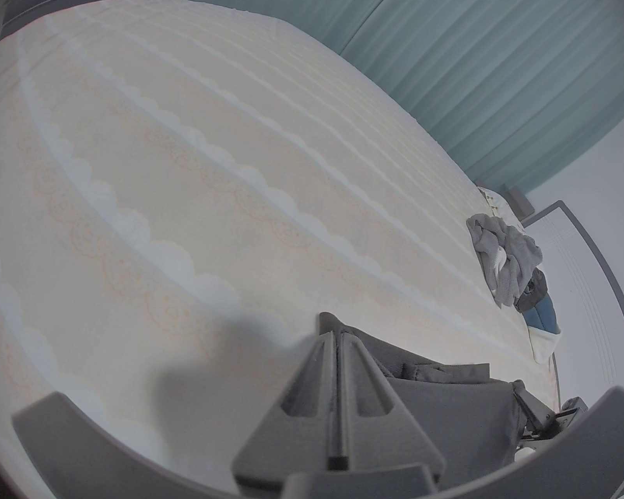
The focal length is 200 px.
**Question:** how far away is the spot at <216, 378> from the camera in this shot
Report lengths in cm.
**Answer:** about 7.8 cm

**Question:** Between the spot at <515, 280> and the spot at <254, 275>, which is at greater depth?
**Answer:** the spot at <515, 280>

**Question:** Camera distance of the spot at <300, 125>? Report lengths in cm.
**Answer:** about 20.3 cm

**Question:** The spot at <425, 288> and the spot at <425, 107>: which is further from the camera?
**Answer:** the spot at <425, 107>

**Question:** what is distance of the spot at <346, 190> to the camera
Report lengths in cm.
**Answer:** about 18.6 cm

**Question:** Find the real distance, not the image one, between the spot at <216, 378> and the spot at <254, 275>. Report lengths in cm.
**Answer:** about 5.4 cm

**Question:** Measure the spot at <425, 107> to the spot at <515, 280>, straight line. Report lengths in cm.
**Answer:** about 127.2 cm

